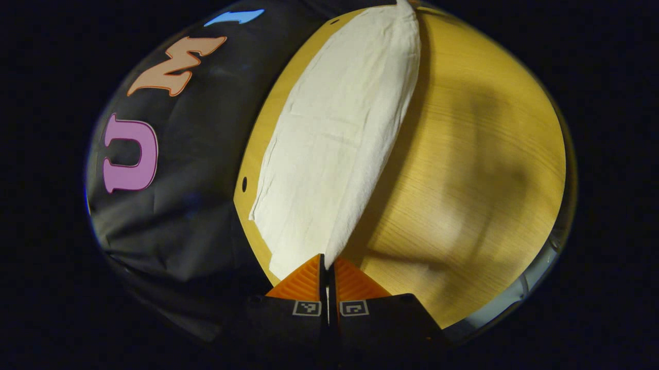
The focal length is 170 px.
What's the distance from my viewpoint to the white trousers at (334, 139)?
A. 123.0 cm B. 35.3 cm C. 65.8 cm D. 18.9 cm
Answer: D
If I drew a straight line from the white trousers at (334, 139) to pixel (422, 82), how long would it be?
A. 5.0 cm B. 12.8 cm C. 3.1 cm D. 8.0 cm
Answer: B
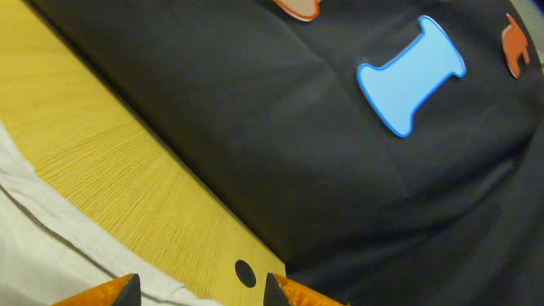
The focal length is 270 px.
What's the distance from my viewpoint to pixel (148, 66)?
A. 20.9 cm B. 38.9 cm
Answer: B
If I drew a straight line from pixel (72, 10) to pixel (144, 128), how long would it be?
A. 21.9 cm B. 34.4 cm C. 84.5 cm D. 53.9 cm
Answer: B
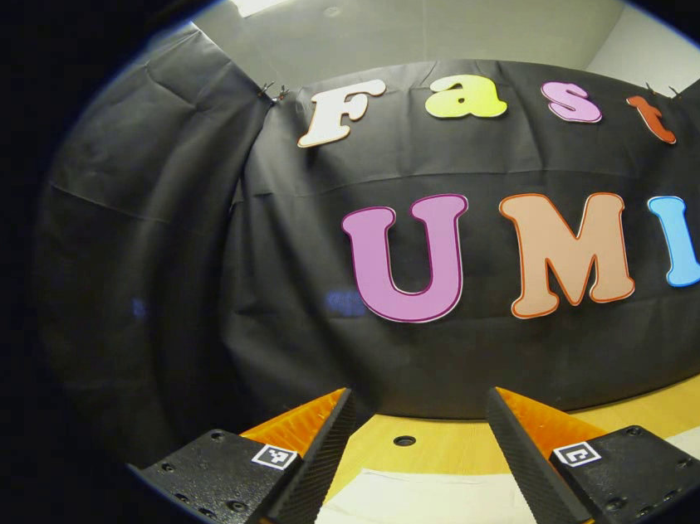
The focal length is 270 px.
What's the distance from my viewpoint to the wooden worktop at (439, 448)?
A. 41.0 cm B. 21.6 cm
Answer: A
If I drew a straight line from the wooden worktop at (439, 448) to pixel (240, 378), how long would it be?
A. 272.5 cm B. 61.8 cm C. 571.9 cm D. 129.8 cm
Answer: B
